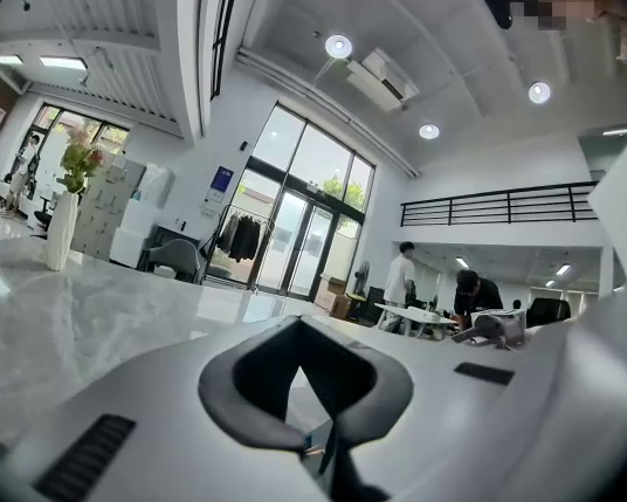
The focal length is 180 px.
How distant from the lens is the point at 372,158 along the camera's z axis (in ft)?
15.621

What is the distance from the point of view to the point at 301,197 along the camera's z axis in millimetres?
4009

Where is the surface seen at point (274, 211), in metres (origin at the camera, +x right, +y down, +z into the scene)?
(-0.841, -0.855, 3.674)

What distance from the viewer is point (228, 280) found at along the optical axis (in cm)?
332.4

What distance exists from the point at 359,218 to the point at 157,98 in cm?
523.3

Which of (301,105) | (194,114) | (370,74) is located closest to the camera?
(194,114)

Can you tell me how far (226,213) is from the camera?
301.1cm

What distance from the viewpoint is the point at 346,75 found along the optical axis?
3.228m

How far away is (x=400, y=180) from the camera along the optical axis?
5.281 metres

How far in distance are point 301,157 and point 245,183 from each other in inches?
61.33

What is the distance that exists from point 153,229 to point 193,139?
1.721 m

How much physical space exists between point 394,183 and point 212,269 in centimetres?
558.1

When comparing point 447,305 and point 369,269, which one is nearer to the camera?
point 369,269

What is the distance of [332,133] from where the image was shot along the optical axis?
4.182m

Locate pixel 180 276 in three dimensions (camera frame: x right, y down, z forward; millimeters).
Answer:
(-2201, 483, 2506)

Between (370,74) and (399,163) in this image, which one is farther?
(399,163)

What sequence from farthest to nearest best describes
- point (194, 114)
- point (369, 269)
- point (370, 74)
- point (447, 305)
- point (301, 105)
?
point (447, 305) > point (369, 269) > point (301, 105) > point (370, 74) > point (194, 114)

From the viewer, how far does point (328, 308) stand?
3.678 metres

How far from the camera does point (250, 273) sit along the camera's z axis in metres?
3.533

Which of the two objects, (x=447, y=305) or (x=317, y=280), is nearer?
(x=317, y=280)

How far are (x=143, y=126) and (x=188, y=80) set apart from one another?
1.966 m

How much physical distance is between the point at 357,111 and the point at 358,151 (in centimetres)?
112.5

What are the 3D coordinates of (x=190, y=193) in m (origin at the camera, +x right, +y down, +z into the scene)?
(-2.200, -0.995, 2.616)
